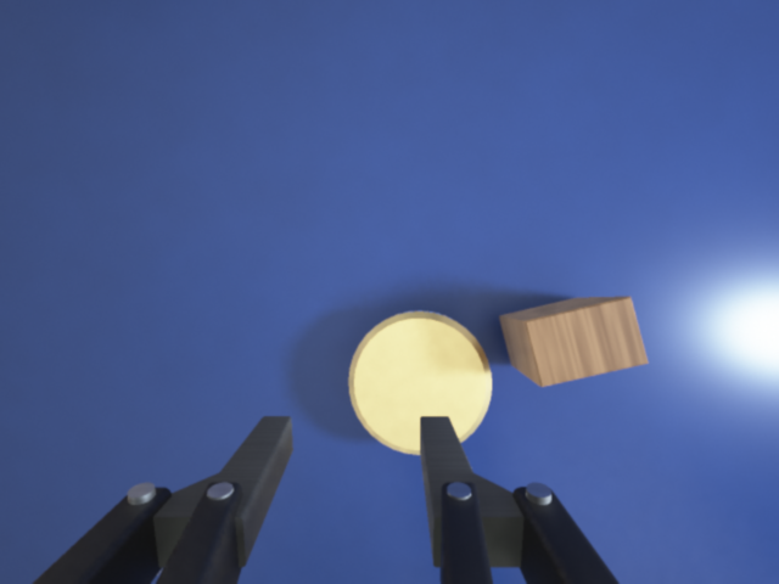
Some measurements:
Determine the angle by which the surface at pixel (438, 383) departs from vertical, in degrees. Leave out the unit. 90
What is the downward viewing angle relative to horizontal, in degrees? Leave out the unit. 85
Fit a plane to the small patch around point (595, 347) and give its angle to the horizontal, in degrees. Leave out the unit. 0
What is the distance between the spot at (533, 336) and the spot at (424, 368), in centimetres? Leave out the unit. 7.0
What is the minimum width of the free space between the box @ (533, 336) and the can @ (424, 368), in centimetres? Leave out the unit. 1.7
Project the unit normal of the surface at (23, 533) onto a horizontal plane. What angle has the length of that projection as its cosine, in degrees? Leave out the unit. 90
